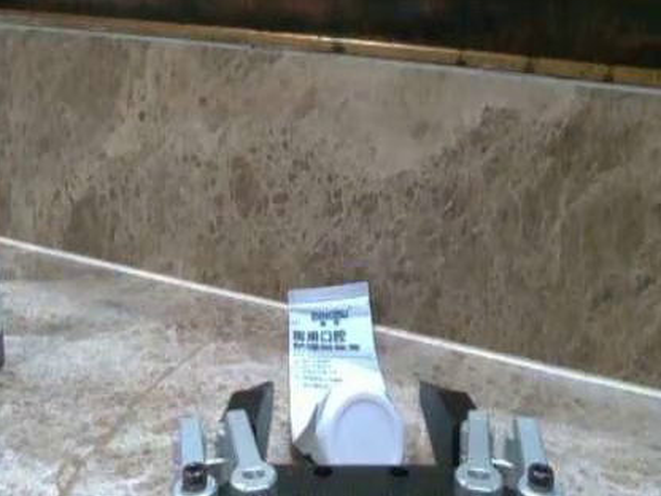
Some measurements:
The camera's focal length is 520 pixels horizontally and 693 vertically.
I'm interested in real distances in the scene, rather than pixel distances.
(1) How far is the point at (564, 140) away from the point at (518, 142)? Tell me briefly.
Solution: About 1 inch.
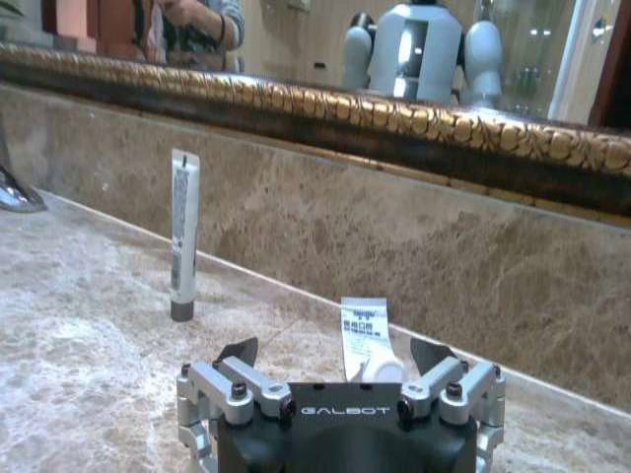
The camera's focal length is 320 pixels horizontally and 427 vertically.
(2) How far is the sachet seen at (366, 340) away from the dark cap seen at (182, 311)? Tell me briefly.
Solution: About 7 inches.
